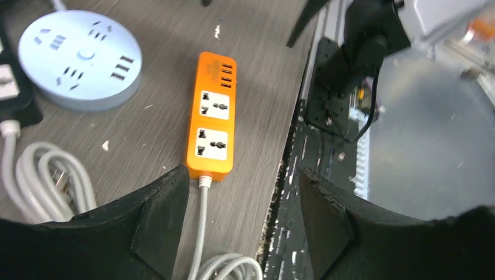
(1) Horizontal direction for moving the small orange power strip at pixel (210, 139) to the black power strip at pixel (19, 109)? (left/right)
Solution: left
(2) With an aperture of 0.97 in, is the gripper too narrow for the small orange power strip at pixel (210, 139)? Answer yes or no.
Solution: yes
(3) For the round blue socket hub to end up at the small orange power strip at pixel (210, 139), does it shift right or left?
Solution: right
(4) can you tell me if the black power strip at pixel (19, 109) is down or up from the round blue socket hub in the picture?
Solution: down
(5) Picture-wise, does getting the small orange power strip at pixel (210, 139) to the round blue socket hub require moving it down or up?
Solution: up
